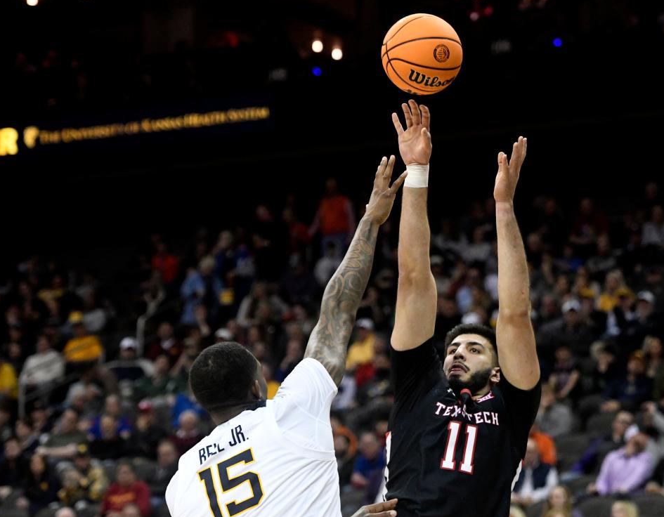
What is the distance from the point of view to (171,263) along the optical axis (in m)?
20.7

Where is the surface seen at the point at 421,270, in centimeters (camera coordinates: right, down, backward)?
(41, 5, -492)

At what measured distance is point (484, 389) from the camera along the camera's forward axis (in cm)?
502

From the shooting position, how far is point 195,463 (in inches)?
161

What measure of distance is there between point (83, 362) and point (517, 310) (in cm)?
1420

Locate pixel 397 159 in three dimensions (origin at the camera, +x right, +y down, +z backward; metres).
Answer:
(1.21, -1.83, -20.03)

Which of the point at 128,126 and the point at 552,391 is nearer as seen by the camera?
the point at 552,391

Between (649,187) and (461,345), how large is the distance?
13.5 meters

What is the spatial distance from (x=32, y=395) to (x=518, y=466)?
46.8 feet

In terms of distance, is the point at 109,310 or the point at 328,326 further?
the point at 109,310

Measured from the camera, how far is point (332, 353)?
14.0ft

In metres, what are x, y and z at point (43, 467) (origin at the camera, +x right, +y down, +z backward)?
(-3.87, 2.81, -14.52)

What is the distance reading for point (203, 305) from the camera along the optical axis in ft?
61.1

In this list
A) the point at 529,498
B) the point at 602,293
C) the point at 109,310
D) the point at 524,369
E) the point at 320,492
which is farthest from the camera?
the point at 109,310

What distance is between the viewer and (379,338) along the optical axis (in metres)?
14.8

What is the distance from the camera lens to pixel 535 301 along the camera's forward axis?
604 inches

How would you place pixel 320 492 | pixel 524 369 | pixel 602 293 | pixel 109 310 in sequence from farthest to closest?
pixel 109 310, pixel 602 293, pixel 524 369, pixel 320 492

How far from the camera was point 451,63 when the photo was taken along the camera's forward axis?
5.90 m

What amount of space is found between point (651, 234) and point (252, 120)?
305 inches

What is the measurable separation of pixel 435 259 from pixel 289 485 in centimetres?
1331

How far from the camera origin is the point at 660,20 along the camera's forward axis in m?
17.8

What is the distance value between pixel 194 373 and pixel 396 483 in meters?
1.26

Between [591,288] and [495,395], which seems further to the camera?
[591,288]
